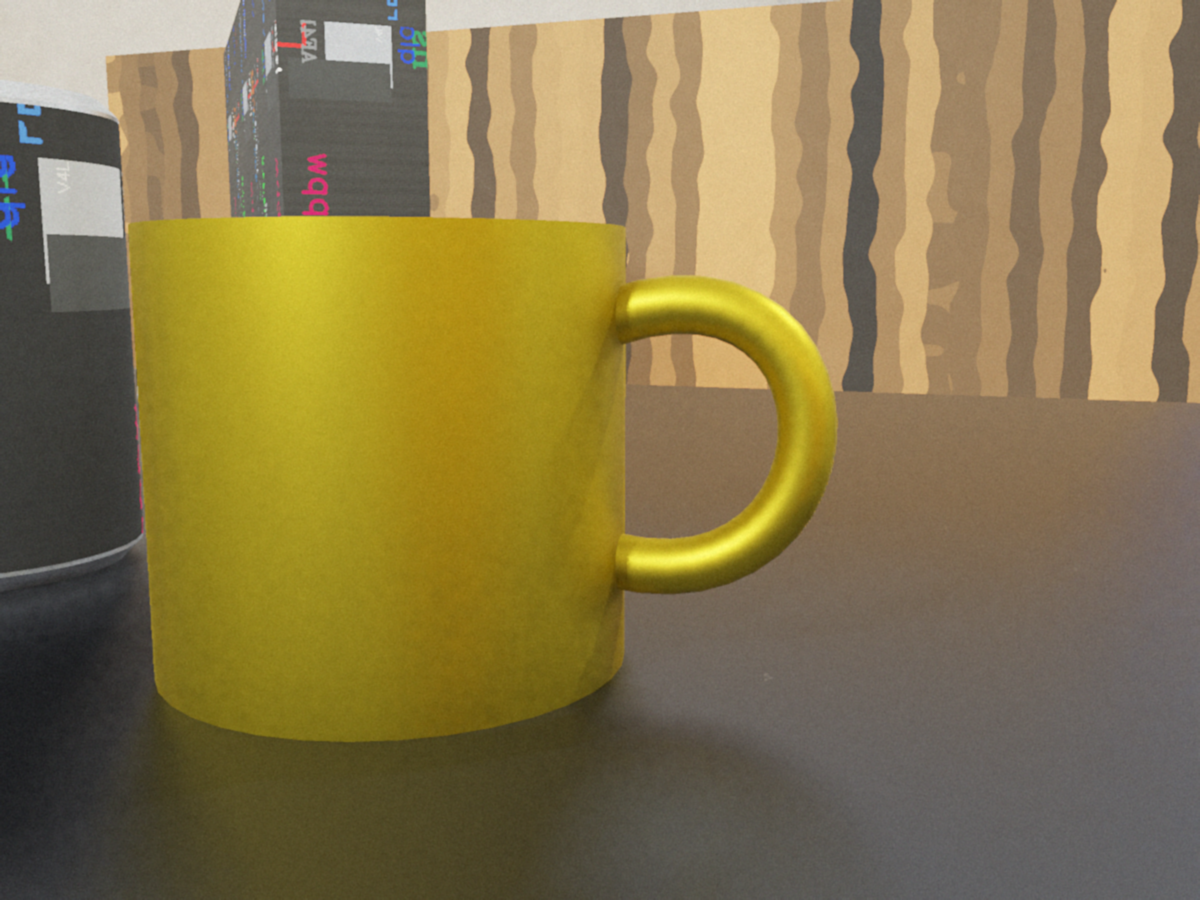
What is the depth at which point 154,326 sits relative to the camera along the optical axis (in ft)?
0.594

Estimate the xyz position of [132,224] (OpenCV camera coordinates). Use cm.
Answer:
(-7.4, -3.5, 18.5)

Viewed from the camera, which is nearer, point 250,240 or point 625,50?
point 250,240

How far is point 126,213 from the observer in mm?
1256

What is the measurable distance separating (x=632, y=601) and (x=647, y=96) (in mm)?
872

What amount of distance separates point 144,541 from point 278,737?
0.150 m

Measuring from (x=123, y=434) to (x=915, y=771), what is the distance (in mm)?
202

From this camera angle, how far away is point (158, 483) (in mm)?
186

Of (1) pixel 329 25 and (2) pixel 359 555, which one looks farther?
(1) pixel 329 25

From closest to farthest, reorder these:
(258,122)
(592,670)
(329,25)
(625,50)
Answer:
1. (592,670)
2. (329,25)
3. (258,122)
4. (625,50)

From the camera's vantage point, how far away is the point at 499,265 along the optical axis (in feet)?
0.568

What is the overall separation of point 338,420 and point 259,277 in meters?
0.023

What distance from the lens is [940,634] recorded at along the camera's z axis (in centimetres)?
22.9

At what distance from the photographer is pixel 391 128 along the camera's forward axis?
426 mm

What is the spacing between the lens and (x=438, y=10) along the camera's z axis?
3612mm

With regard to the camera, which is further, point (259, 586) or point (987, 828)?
point (259, 586)

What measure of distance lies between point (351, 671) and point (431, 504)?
0.091 feet

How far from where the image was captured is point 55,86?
3.124m

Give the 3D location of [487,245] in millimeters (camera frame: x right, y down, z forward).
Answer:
(-16, -30, 172)

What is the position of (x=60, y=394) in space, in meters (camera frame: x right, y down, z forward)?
(-0.120, -0.012, 0.261)

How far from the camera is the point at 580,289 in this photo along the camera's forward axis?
0.607ft

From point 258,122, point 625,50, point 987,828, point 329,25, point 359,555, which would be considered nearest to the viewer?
point 987,828

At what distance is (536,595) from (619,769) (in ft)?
0.102
